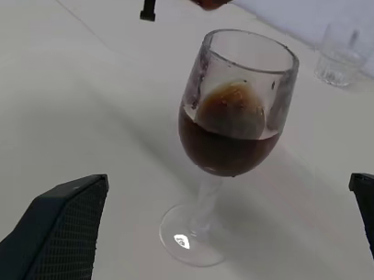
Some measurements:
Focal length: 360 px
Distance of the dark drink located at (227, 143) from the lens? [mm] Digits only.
214
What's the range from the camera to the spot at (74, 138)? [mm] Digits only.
397
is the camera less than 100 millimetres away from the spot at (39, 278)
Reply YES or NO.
YES
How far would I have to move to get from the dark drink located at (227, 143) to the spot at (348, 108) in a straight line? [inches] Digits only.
17
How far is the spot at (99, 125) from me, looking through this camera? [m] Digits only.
0.42
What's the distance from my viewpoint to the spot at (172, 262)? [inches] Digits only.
12
